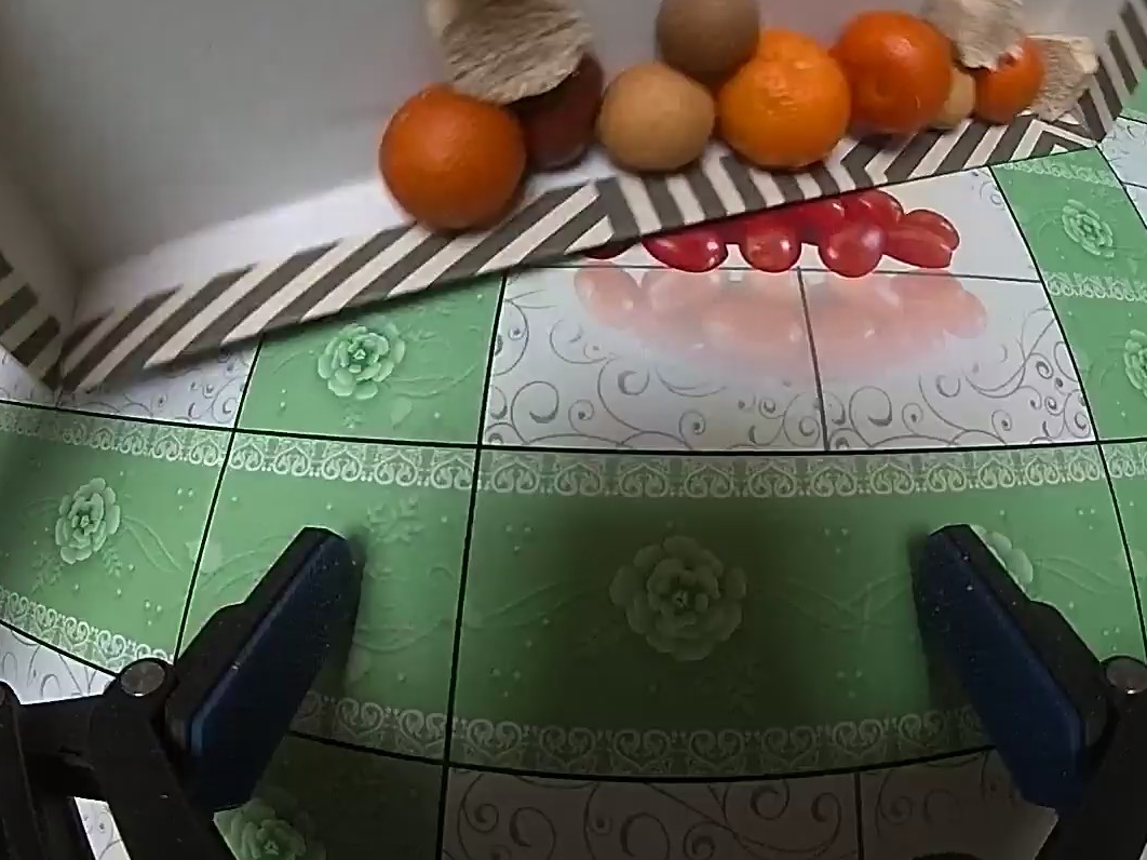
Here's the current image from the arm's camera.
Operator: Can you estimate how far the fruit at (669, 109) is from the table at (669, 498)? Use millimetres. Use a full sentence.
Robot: The actual distance between the table at (669, 498) and the fruit at (669, 109) is close to 84 millimetres.
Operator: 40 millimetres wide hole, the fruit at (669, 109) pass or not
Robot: yes
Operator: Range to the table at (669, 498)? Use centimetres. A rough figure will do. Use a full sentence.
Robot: The table at (669, 498) is at a depth of 12 centimetres.
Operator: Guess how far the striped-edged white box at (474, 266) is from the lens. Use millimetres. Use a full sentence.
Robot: The striped-edged white box at (474, 266) sits 146 millimetres from the camera.
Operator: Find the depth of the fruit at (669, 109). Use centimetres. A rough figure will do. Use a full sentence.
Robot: The range from the camera to the fruit at (669, 109) is 14 centimetres.
